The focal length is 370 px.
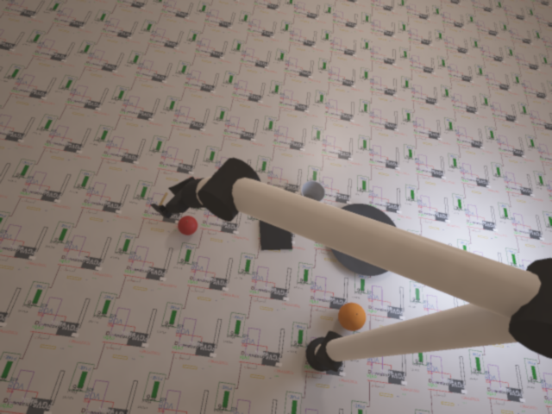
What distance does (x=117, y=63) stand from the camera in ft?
4.733

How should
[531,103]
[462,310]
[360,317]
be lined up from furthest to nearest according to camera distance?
[531,103], [360,317], [462,310]

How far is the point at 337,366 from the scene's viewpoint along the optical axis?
946mm

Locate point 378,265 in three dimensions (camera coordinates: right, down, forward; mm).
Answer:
(125, 71, 456)

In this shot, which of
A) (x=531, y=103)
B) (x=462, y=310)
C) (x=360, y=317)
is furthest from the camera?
(x=531, y=103)

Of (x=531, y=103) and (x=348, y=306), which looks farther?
(x=531, y=103)

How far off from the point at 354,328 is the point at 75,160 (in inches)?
40.93

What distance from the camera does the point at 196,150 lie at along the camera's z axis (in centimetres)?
132.8

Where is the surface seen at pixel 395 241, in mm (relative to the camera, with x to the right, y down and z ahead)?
(140, 40, 436)

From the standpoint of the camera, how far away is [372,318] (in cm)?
116.5

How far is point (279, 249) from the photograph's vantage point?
1.213 m

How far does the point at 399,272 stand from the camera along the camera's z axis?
1.437ft

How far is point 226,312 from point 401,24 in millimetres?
1605

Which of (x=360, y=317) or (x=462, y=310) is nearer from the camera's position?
(x=462, y=310)

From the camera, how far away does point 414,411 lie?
1066 mm

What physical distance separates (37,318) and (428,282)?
40.95 inches

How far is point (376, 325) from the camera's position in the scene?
1157 millimetres

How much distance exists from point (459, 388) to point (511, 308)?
91.7 cm

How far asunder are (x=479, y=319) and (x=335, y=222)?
0.670 ft

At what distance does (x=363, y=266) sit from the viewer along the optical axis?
1226 mm

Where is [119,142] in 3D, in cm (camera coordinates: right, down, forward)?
(-54.4, -22.3, 129.3)

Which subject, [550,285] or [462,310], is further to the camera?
[462,310]

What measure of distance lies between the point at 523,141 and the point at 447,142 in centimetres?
37.4
